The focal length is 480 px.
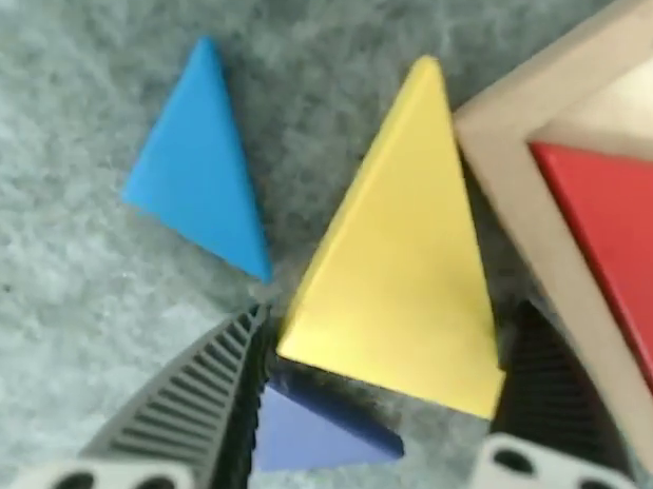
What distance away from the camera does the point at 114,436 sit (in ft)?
0.262

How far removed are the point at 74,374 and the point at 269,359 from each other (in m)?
0.056

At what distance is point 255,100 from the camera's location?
0.099 metres

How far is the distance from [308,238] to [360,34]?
0.149ft

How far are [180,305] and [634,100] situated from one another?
111 mm

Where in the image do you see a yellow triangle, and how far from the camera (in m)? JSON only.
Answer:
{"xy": [398, 267], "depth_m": 0.099}

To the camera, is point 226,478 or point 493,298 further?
point 493,298

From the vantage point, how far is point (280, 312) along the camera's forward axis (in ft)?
0.401

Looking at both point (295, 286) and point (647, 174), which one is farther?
point (295, 286)

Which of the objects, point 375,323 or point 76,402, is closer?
point 375,323

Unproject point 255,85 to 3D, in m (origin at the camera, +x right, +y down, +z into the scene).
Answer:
(-0.014, -0.032, 0.098)

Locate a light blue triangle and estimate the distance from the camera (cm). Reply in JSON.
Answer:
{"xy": [197, 172], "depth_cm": 9.6}

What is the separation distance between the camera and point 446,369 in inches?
4.30

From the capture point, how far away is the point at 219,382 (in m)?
0.093

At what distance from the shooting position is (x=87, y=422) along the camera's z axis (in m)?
0.138

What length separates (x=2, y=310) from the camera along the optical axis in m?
0.121

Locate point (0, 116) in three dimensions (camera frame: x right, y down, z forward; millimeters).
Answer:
(-68, -27, 100)

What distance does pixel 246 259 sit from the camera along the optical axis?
10.4cm

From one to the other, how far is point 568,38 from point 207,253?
8.7cm
